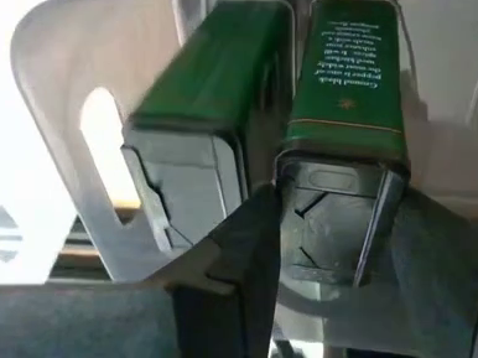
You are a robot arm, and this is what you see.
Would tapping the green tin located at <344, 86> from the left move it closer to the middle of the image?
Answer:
No
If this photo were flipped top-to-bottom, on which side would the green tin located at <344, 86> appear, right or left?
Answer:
Right
